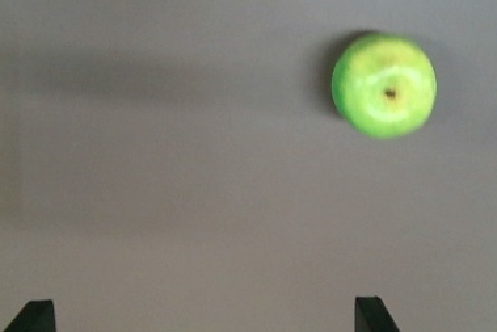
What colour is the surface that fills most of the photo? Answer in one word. Grey
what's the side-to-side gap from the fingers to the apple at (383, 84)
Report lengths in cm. 12.0 right
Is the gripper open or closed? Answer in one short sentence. The gripper is open.
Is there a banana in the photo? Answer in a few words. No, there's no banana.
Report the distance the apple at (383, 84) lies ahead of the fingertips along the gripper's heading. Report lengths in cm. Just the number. 22.0
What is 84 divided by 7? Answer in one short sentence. 84 divided by 7 is 12.
